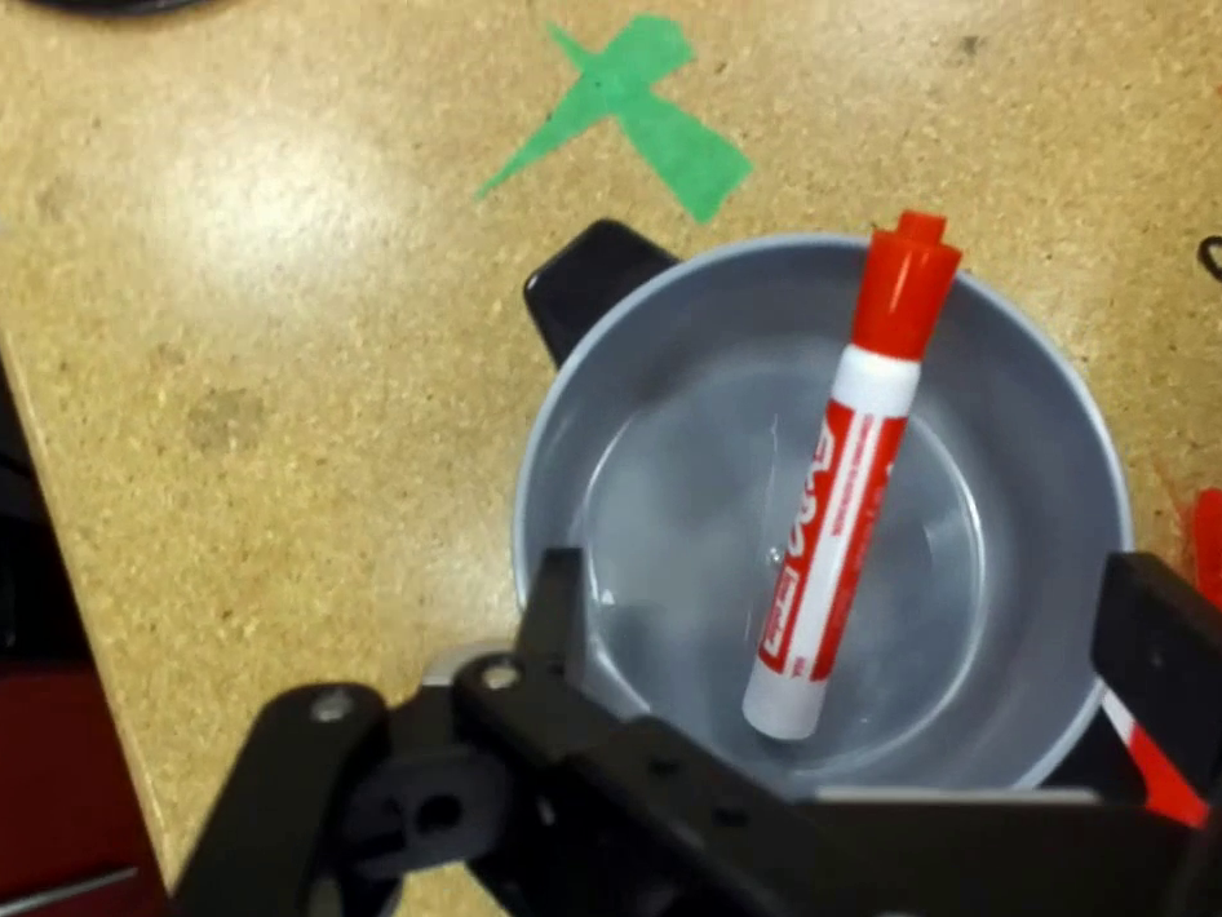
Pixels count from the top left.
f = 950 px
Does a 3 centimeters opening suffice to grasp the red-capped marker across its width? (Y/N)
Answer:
Y.
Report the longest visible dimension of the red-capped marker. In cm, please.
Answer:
11.9 centimeters.
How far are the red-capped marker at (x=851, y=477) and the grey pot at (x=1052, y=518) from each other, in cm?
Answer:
6.0 centimeters.
